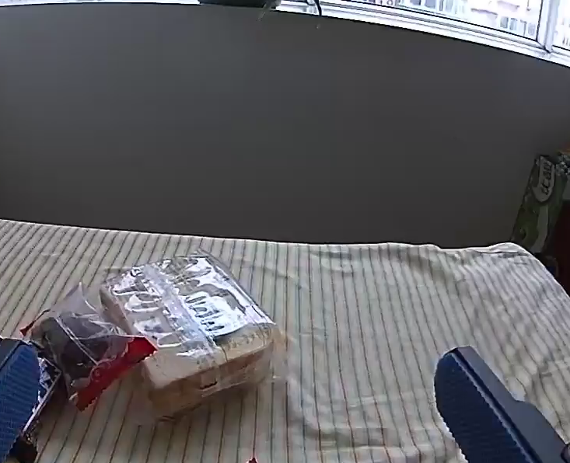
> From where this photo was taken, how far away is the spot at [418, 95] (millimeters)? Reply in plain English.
The z-distance from the camera to the spot at [418, 95] is 787 millimeters.
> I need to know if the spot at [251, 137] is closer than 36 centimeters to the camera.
no
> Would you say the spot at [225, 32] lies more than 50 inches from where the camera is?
no
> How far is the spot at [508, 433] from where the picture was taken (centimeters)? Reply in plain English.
The distance between the lens and the spot at [508, 433] is 7.4 centimeters.
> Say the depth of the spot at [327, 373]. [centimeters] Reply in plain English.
The spot at [327, 373] sits 29.7 centimeters from the camera.
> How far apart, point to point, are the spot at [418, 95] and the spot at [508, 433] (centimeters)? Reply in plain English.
As the crow flies, the spot at [418, 95] to the spot at [508, 433] is 78.6 centimeters.
